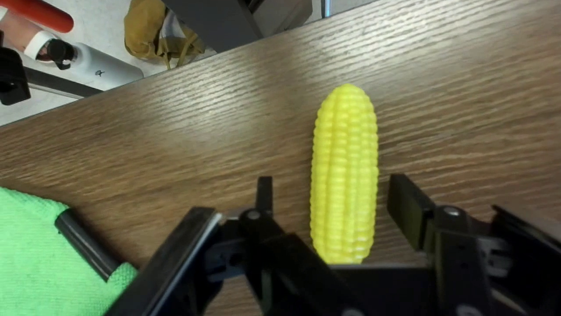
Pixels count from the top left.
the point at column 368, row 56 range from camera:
7.5 inches.
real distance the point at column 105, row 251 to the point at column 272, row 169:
4.9 inches.
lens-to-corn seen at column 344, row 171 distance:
6.7 inches.
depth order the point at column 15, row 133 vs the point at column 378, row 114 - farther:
The point at column 15, row 133.
